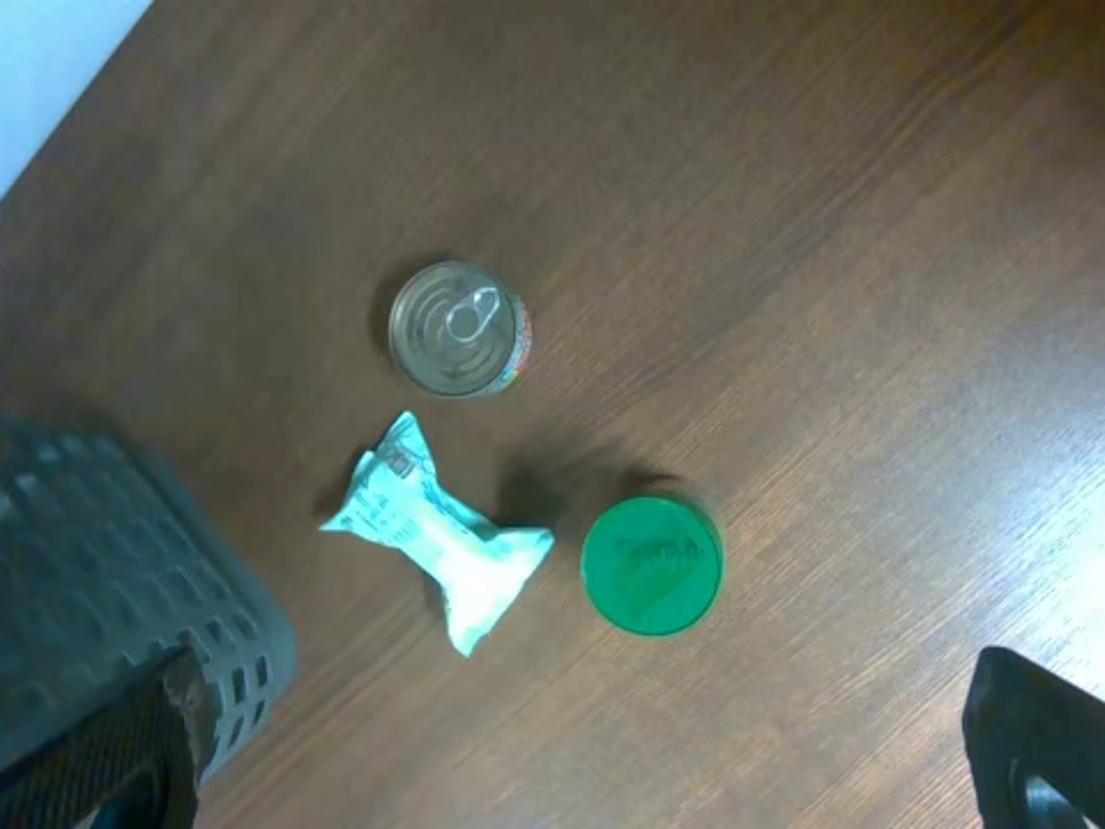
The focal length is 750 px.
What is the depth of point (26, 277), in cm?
50.9
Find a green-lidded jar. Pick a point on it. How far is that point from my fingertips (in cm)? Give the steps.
Where the fingertips would meet: pixel (590, 686), depth ≈ 9.5 cm
Green-lidded jar: pixel (652, 544), depth ≈ 34.6 cm
Forward = object depth − fingertip depth = 34.6 − 9.5 = 25.1 cm
Right of the fingertips ≈ 2.8 cm
Down from the fingertips ≈ 2.6 cm
Straight-line distance = √(forward² + right² + down²) = √(25.1² + 2.8² + 2.6²) = 25.4 cm
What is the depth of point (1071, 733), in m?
0.074
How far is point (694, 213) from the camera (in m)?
0.422
